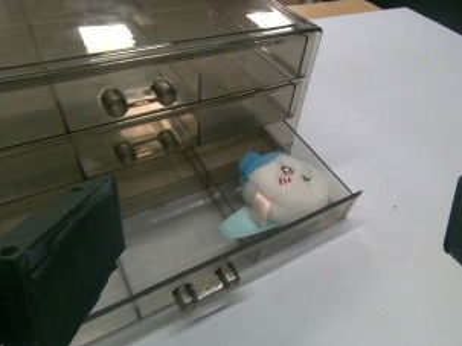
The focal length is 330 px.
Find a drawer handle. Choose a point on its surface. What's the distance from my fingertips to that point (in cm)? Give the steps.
Where the fingertips would meet: at (278, 201), depth ≈ 11.2 cm
Drawer handle: at (191, 293), depth ≈ 16.9 cm
Ahead = object depth − fingertip depth = 16.9 − 11.2 = 5.7 cm
Right of the fingertips ≈ -3.9 cm
Down from the fingertips ≈ 5.0 cm
Total distance = √(ahead² + right² + down²) = √(5.7² + (-3.9)² + 5.0²) = 8.5 cm
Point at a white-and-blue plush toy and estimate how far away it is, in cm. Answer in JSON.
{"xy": [282, 186], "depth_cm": 19.1}
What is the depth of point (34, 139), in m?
0.16
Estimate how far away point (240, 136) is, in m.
0.23
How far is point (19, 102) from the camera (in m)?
0.14
